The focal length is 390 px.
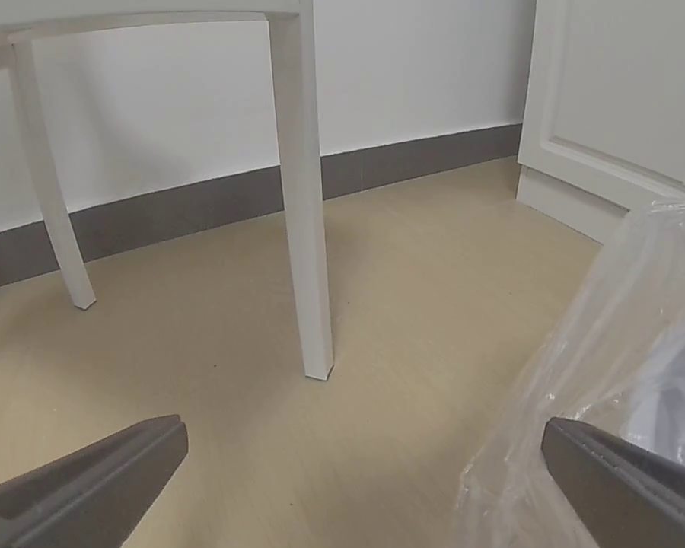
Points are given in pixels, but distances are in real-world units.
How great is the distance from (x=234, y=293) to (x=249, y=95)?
33.2 centimetres

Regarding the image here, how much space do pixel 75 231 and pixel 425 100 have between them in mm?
722

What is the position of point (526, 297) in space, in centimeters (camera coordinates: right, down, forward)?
(25.9, 3.6, 52.5)

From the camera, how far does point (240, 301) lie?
1.759 feet

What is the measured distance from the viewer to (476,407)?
38.4 cm

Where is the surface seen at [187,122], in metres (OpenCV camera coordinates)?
(-0.256, -0.242, 0.590)

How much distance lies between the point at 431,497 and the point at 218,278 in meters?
0.417

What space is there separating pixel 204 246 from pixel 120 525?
2.031ft

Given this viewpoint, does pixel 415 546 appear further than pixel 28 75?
No

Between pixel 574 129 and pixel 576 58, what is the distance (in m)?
0.123

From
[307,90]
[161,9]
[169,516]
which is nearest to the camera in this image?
[161,9]

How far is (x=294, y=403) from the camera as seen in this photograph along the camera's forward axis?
399 mm

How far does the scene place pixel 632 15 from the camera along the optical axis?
415 mm

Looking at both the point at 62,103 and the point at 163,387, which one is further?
the point at 62,103

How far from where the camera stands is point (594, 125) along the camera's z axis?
55.1 cm

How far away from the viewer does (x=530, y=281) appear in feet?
1.807

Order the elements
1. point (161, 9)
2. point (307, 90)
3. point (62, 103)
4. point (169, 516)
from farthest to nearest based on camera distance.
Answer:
point (62, 103), point (169, 516), point (307, 90), point (161, 9)

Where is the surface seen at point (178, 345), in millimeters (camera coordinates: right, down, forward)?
(-201, 90, 466)

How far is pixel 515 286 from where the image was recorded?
1.791 ft

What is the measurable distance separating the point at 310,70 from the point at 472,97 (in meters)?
0.714

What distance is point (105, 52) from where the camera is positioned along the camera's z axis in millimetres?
473

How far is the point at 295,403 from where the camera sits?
399 millimetres

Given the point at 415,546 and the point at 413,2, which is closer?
the point at 415,546
